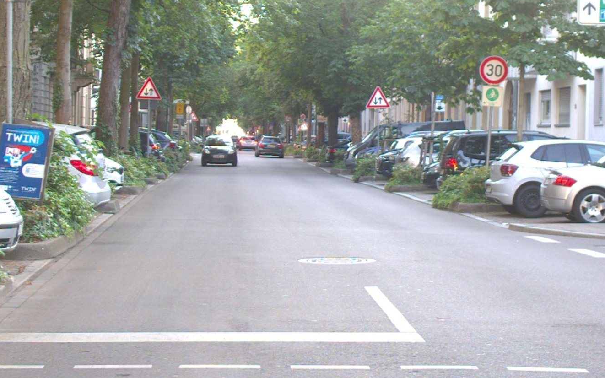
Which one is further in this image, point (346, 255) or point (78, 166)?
point (78, 166)

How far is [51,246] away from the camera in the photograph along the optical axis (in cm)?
1752

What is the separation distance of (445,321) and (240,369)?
287 centimetres

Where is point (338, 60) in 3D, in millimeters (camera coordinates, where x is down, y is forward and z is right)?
(-5412, 66510, 1523)

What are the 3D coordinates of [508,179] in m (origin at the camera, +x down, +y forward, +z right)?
(-0.18, 29.09, 3.81)

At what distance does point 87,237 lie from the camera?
63.7 ft

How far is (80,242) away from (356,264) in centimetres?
375

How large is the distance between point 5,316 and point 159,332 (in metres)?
1.66

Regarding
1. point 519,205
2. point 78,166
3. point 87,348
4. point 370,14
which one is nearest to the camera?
point 87,348

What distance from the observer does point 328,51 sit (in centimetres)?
7602

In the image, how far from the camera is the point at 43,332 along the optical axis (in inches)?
461

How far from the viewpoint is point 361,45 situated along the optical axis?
215ft

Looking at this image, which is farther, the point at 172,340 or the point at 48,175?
the point at 48,175

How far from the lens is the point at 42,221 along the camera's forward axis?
58.8 feet

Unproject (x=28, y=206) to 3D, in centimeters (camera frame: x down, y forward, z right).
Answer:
(21, 1857, -325)

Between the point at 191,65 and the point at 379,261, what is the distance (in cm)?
4377

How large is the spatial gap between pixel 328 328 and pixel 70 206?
7628mm

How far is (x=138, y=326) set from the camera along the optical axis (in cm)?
1195

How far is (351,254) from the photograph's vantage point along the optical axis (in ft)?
60.1

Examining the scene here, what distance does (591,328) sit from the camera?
12.2 metres

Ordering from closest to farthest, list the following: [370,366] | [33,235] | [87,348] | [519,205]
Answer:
[370,366]
[87,348]
[33,235]
[519,205]

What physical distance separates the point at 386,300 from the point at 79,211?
6.60 m

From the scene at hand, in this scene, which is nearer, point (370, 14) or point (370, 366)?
point (370, 366)
